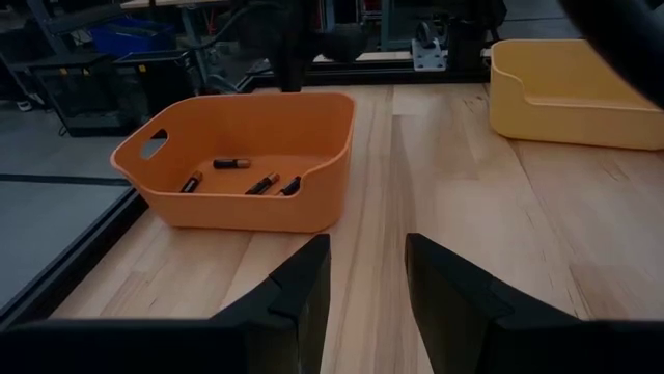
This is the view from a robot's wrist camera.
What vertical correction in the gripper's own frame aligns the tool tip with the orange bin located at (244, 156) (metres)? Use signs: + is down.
0.044
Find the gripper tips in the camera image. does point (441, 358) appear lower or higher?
lower
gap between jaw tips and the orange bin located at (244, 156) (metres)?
0.324
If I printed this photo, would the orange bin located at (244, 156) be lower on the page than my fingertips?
no
